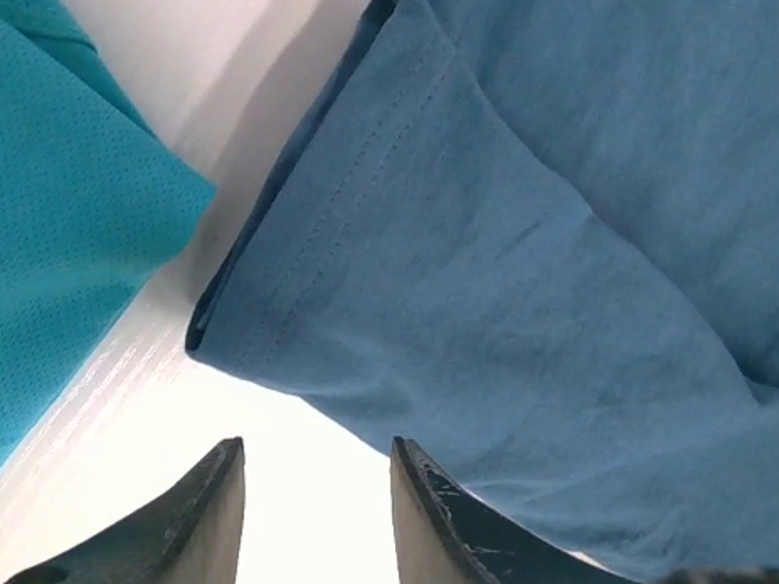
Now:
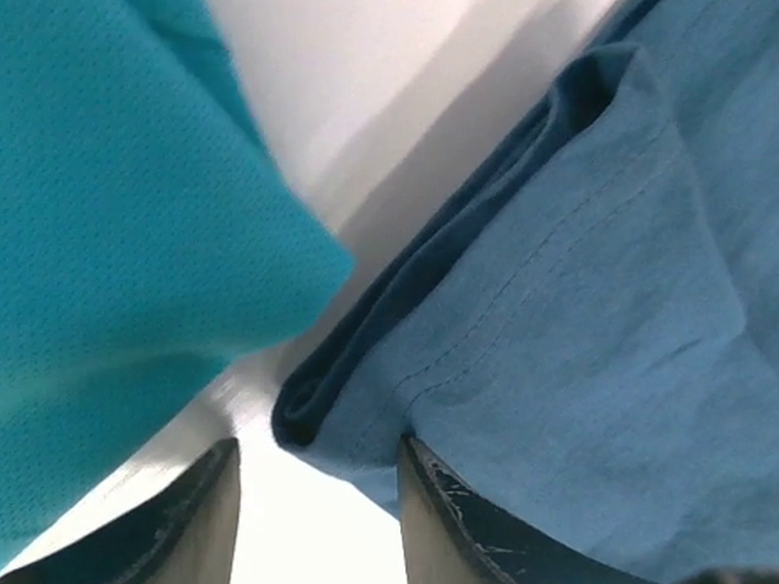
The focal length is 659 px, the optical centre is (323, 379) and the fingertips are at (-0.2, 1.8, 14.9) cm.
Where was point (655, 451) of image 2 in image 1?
[543, 336]
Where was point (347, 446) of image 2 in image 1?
[239, 353]
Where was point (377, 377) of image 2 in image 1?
[248, 288]
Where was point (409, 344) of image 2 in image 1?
[265, 254]
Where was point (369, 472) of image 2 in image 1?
[266, 374]
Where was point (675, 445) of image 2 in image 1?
[563, 329]
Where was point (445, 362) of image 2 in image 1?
[299, 267]
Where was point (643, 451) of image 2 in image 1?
[530, 337]
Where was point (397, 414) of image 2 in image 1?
[277, 321]
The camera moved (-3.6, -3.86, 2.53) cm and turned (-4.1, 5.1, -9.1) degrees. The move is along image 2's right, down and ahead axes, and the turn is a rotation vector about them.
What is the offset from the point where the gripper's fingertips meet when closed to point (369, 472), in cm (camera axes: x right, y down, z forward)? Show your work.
Match in image 1: (266, 374)
Lens distortion: small
With the camera's turn undone = (266, 374) rotated by (4.1, -5.1, 9.1) degrees = (212, 313)
Shift in y = 313 - 472 = -159 px
Pixels from centre = 313 - 379 = -66 px
Depth = (focal length × move down - pixels from centre × move ahead) / shift = (659 × (-3.86) - (-66) × 2.53) / (-159) = (-2543.74 - (-166.98)) / (-159) = -2376.76 / (-159) = 14.9 cm
Right of the camera = (x - centre x) × depth / focal length = (369 - 323) × 14.9 / 659 = 1.0 cm
Down from the camera = (y - centre y) × depth / focal length = (472 - 379) × 14.9 / 659 = 2.1 cm
From the fingertips = (right, down, depth) - fingertips = (1.0, 2.1, 14.9) - (-0.2, 1.8, 14.9) = (1.2, 0.3, 0.0) cm
Would the fingertips close on that exact spot? yes
